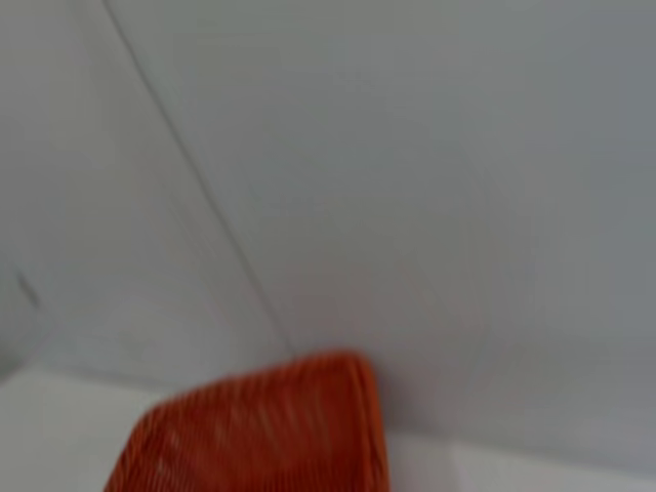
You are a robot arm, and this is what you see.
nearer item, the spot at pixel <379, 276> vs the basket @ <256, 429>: spot at pixel <379, 276>
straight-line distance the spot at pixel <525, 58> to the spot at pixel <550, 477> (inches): 11.7
